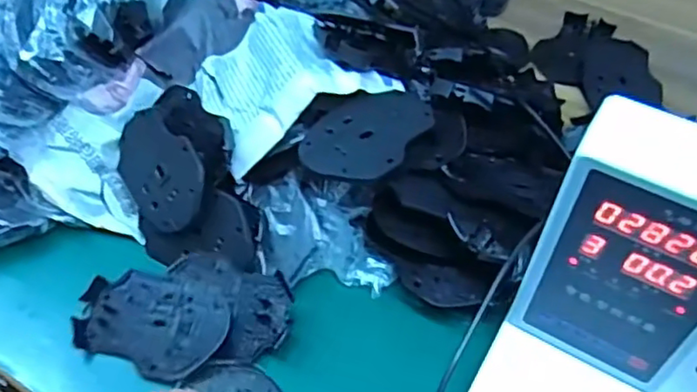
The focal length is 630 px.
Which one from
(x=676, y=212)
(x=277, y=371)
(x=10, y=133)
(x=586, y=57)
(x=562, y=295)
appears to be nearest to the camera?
(x=676, y=212)

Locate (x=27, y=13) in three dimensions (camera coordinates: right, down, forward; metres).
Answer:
(-0.273, -0.155, 0.536)

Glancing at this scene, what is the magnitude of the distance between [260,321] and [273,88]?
18.3cm

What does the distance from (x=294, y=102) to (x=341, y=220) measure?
3.99 inches

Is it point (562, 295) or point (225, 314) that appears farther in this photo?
point (225, 314)

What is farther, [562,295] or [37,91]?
[37,91]

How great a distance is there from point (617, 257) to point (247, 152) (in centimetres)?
28.3

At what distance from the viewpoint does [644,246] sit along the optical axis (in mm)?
349

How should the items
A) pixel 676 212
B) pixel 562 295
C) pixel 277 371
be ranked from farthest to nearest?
pixel 277 371, pixel 562 295, pixel 676 212

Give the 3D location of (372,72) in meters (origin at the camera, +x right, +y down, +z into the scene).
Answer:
(0.020, -0.102, 0.522)

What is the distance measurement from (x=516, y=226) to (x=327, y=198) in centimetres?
15.0

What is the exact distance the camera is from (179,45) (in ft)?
1.788

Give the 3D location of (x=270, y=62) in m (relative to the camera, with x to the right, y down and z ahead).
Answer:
(-0.064, -0.110, 0.516)

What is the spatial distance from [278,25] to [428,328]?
11.03 inches

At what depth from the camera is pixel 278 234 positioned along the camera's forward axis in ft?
1.655

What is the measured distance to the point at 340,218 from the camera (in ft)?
1.665

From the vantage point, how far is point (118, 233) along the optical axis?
1.806ft

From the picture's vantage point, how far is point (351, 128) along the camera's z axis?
48.2 centimetres

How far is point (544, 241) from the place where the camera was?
388 mm

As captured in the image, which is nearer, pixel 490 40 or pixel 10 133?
pixel 10 133

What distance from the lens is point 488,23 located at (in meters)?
0.705

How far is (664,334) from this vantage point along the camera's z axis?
15.11 inches

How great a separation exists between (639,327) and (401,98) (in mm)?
239
